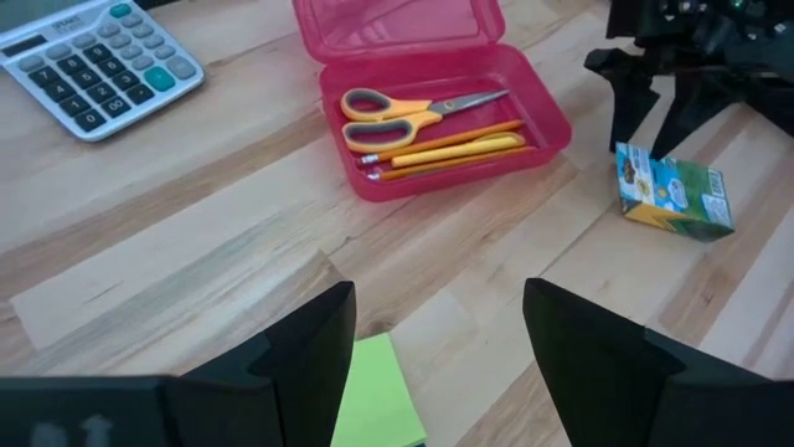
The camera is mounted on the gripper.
Operator: does the gripper need to shift left to line up with the orange pencil at pixel (x=395, y=174)
Yes or no?
Robot: Yes.
Operator: How far ahead of the fingertips, along the approach axis, is the orange pencil at pixel (x=395, y=174)?
Robot: 26.2 cm.
Operator: Give the lateral move that would center the gripper on the yellow-handled scissors.
Robot: Left 1.3 cm.
Operator: Teleop check — nudging the hand 10 cm forward, would it still be short of the yellow-handled scissors? Yes or no?
Robot: Yes.
Operator: Please report the up or down distance, in the wrist camera image, between the gripper's pointing line and the yellow-handled scissors.
Robot: Up 2.4 cm.
